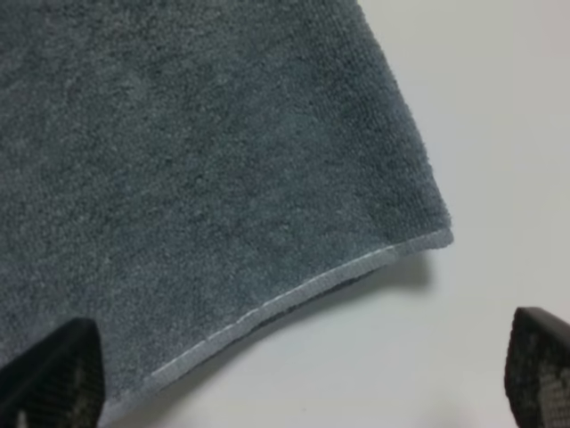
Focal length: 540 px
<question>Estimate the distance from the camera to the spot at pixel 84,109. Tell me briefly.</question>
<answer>Approximately 17.1 cm.</answer>
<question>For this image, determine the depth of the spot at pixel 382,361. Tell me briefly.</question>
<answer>I'd say 19.6 cm.</answer>
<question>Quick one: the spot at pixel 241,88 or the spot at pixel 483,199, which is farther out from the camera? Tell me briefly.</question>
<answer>My answer is the spot at pixel 483,199.</answer>
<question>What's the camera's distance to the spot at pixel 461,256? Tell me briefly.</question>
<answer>Looks like 20.3 cm.</answer>
